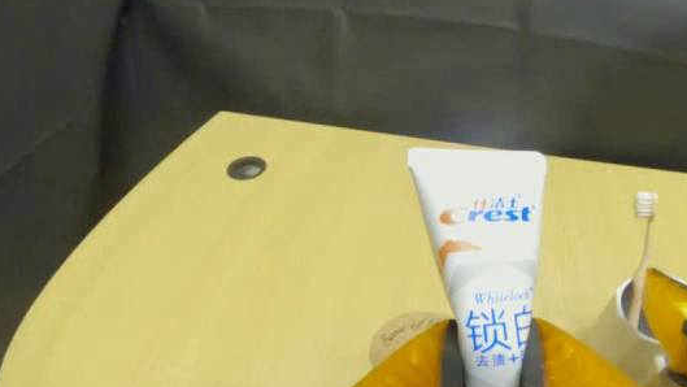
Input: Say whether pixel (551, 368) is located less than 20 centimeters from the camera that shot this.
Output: Yep
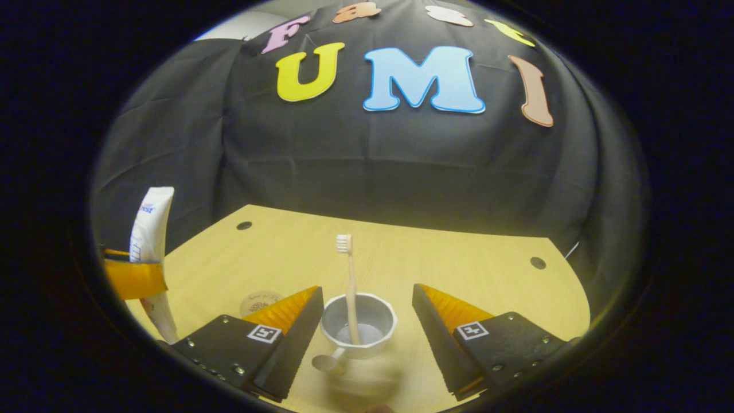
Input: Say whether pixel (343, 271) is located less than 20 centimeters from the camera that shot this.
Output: Nope
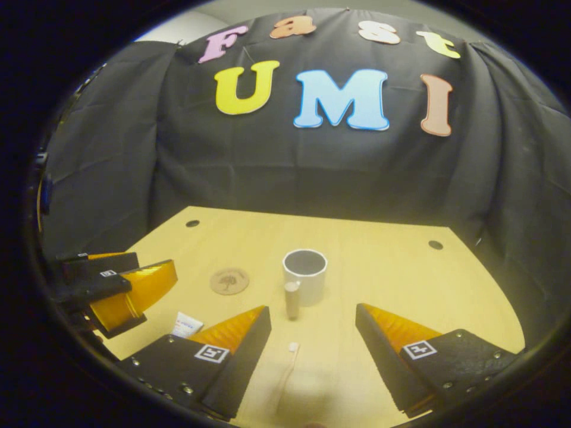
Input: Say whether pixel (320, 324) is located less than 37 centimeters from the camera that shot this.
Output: Yep
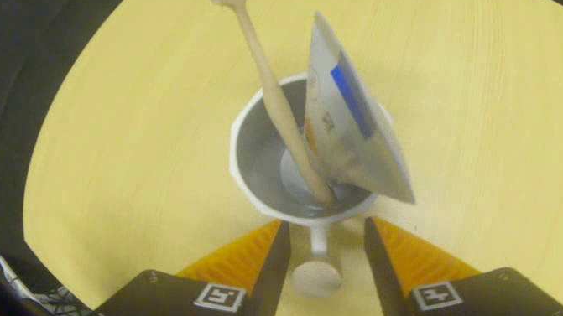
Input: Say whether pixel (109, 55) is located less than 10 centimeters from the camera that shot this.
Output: Nope
